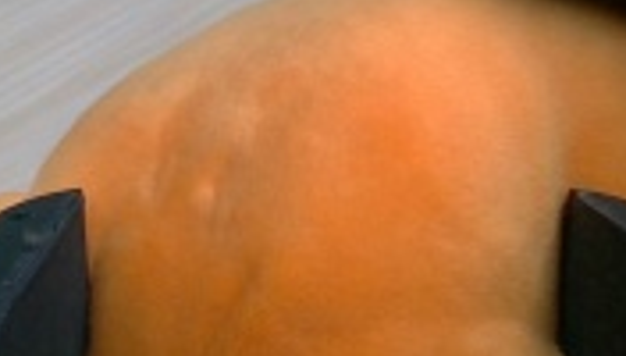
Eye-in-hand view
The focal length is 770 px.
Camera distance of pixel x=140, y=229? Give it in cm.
9.8 centimeters
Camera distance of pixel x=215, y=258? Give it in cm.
9.3 centimeters
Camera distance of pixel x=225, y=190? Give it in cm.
9.6 centimeters
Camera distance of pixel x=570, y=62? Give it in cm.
10.6 centimeters
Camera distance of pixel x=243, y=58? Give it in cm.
10.8 centimeters
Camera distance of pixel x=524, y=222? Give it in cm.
9.6 centimeters
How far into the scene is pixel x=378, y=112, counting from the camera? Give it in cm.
9.5 centimeters
